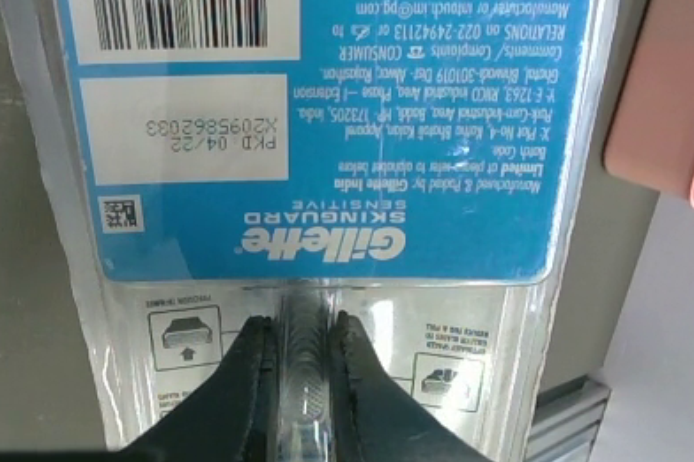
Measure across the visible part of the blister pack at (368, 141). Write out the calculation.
True span ≈ 9.4 cm
Edge pixels: (39, 141), (588, 141)
Span in pixels = 588 - 39 = 549 px
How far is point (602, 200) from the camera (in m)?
0.648
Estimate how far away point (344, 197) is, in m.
0.114
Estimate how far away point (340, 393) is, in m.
0.099
